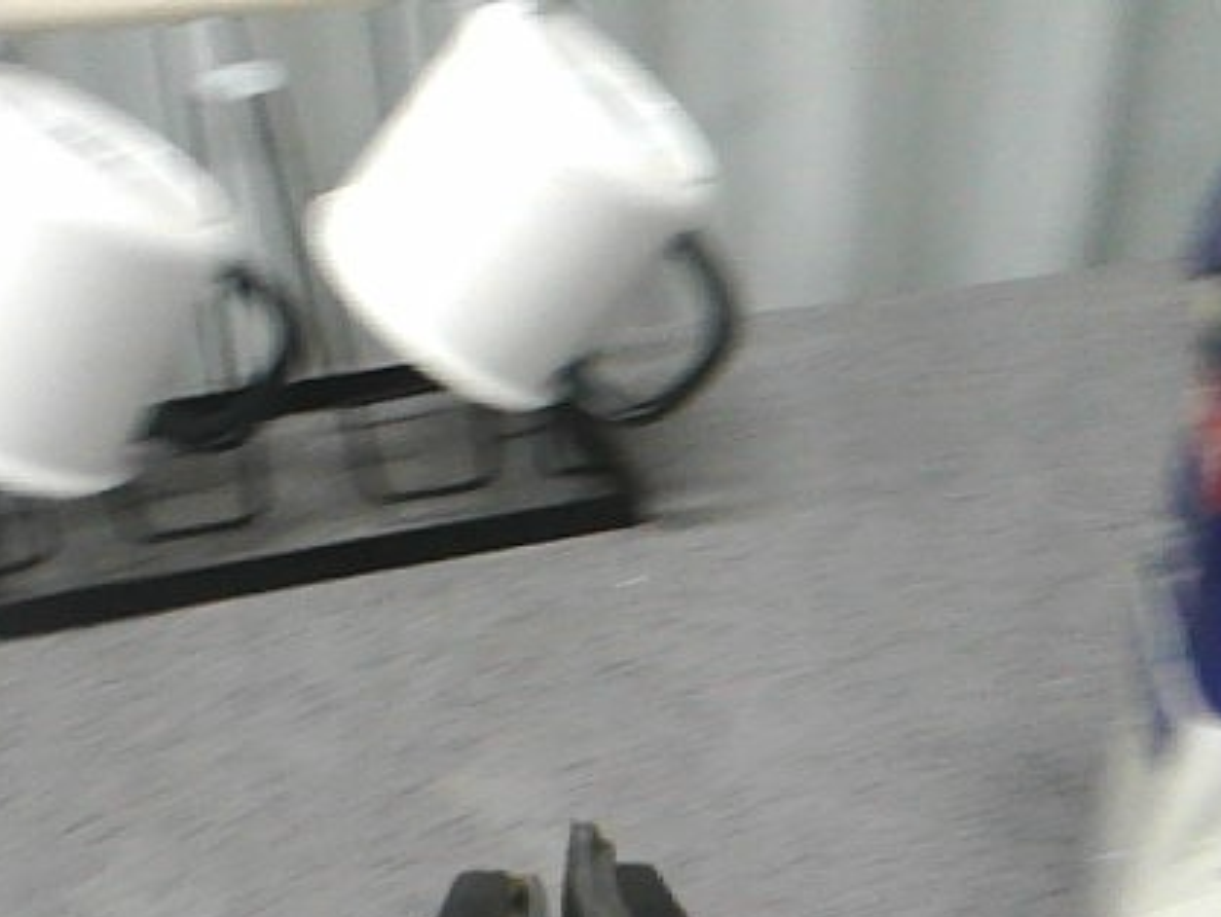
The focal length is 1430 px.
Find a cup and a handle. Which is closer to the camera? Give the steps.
Cup: at (536, 167), depth ~ 39.7 cm
Handle: at (594, 395), depth ~ 45.7 cm
Comparison: 39.7 < 45.7
Closer to the camera: cup
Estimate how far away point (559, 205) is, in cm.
40.2
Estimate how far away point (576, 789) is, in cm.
39.3
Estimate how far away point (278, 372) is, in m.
0.450
